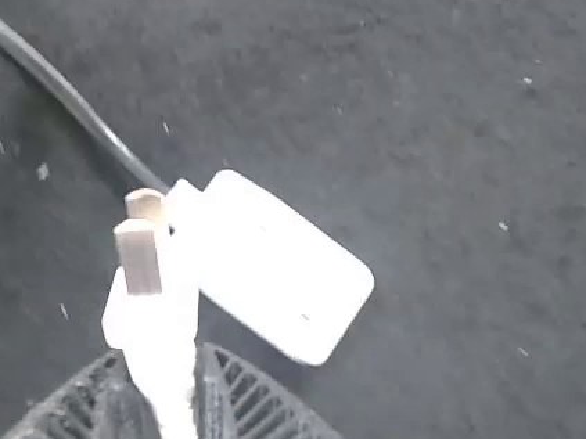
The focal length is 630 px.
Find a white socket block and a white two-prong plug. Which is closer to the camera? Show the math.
White socket block: pixel (277, 272), depth ≈ 16.2 cm
White two-prong plug: pixel (148, 328), depth ≈ 11.3 cm
Compare the depths: 11.3 < 16.2
Answer: white two-prong plug
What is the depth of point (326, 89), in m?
0.187
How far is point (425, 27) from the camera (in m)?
0.192
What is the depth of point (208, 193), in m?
0.167
